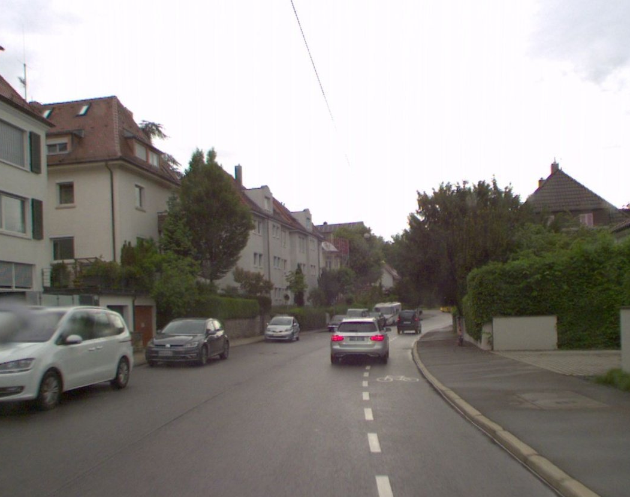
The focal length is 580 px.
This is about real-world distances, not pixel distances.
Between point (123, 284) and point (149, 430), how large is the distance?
21.8 meters

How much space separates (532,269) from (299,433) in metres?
16.4

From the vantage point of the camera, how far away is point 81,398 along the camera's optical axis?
996cm

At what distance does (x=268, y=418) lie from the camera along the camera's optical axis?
802 cm

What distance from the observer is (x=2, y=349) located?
28.7 ft

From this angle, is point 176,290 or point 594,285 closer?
point 594,285

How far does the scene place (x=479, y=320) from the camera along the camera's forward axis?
21.5 m

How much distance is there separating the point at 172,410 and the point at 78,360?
7.98 feet

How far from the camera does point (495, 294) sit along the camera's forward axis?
21397 millimetres

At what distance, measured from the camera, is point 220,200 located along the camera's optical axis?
34.9 meters

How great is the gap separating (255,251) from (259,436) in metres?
42.6

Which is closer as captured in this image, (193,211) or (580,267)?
(580,267)

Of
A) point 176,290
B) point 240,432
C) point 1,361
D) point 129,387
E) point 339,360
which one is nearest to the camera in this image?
point 240,432

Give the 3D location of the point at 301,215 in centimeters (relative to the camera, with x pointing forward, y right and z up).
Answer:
(6544, -148, 348)

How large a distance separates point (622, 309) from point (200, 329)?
12.2m

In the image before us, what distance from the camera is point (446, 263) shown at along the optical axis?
29.2 m

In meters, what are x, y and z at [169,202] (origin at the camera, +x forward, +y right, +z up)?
(33.34, -8.16, 2.45)

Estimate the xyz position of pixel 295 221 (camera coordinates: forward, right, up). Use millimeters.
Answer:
(63594, -2038, 2647)

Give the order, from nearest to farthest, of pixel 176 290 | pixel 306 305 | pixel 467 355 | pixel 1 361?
pixel 1 361 < pixel 467 355 < pixel 176 290 < pixel 306 305

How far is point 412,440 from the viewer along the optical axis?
21.9 feet

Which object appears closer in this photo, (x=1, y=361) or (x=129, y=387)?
(x=1, y=361)

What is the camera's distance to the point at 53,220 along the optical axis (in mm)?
32978

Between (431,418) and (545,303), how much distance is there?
45.8 feet
